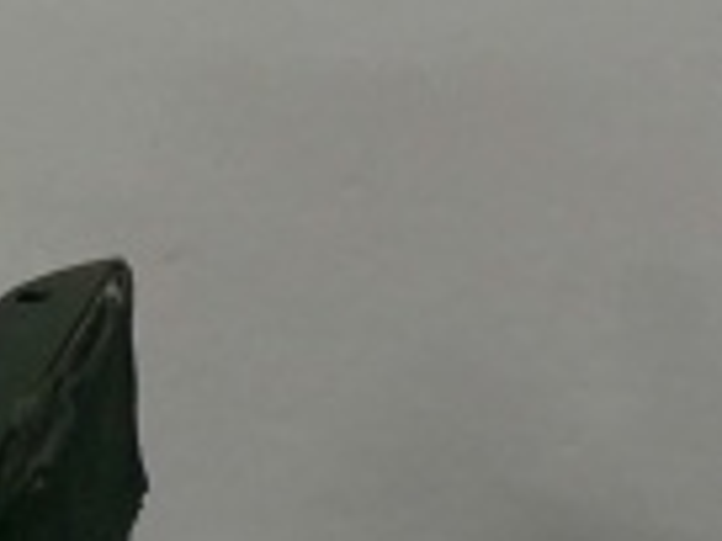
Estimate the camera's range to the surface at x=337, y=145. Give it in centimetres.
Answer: 16.2 cm
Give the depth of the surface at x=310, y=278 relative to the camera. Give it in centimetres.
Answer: 15.1 cm
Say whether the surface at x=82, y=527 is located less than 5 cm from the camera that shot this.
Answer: No
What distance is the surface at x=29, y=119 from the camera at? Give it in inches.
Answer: 6.5 in
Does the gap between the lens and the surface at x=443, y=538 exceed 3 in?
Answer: Yes
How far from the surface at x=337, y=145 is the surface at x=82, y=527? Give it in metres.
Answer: 0.089 m
